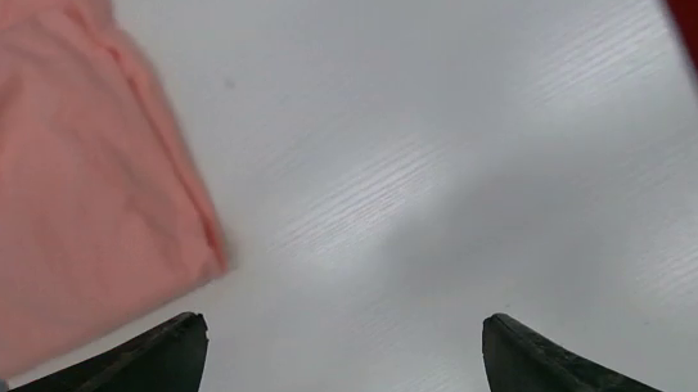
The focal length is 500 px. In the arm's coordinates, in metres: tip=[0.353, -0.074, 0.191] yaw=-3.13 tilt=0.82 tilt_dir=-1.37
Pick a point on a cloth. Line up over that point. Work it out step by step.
Cloth: at (82, 224)
Going straight down, the gripper lands at: (407, 264)
Offset right in the image ≈ -0.203 m
Offset up in the image ≈ 0.028 m
Image right, in the arm's axes = (cos(yaw), sin(yaw)) = (cos(-3.13), sin(-3.13)) = (-1.000, -0.012)
Image up, in the arm's axes = (-sin(yaw), cos(yaw)) = (0.012, -1.000)
Move = offset right · image right + offset up · image up = -0.203 · (-1.000, -0.012) + 0.028 · (0.012, -1.000) = (0.203, -0.026) m
Target = tip + move = (0.353, -0.074) + (0.203, -0.026) = (0.556, -0.100) m
Distance to move = √(0.203² + (-0.026)²) = 0.205 m
Already lined up (within 0.02 m)? 0.205 ≥ 0.02, so no
